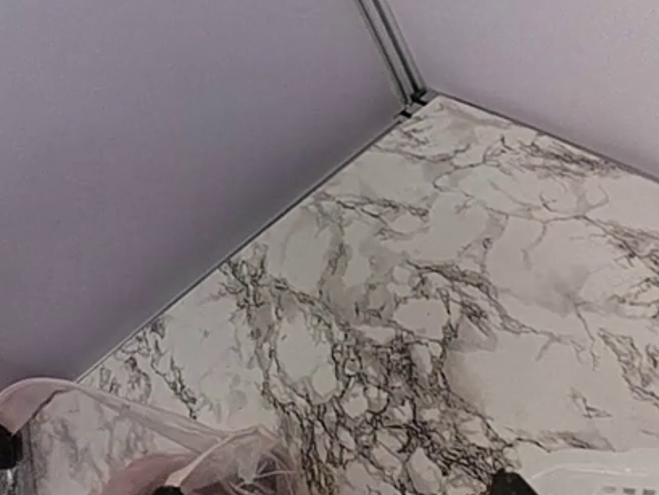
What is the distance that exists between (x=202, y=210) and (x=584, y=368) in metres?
0.511

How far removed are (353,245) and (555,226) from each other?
0.693ft

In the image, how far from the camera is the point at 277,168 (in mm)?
742

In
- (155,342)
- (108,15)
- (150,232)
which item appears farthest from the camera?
(150,232)

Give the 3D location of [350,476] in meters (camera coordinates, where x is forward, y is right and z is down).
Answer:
(0.408, 0.016, 0.178)

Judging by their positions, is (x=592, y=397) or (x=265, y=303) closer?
(x=592, y=397)

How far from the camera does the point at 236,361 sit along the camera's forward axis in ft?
1.806

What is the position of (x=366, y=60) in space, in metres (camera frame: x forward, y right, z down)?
(0.730, 0.051, -0.255)

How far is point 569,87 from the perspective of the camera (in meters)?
0.504

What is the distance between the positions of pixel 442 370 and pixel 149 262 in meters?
0.439

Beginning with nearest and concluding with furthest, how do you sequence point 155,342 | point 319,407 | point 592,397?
point 592,397 → point 319,407 → point 155,342

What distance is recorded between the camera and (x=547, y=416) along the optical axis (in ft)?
1.208

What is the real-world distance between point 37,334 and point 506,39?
0.691 meters

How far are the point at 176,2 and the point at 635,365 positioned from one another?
0.591m

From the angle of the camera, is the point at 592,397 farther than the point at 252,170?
No

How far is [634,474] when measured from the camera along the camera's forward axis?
0.734ft

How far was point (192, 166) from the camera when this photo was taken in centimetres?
68.6

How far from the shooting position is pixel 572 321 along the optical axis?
0.409 m

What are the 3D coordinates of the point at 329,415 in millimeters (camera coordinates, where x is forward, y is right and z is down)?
(456, 0, 142)

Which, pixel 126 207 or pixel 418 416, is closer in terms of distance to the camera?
pixel 418 416

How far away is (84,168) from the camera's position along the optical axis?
622mm

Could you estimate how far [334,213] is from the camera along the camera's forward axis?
64.5 cm

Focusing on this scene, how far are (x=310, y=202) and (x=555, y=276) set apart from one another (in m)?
0.331
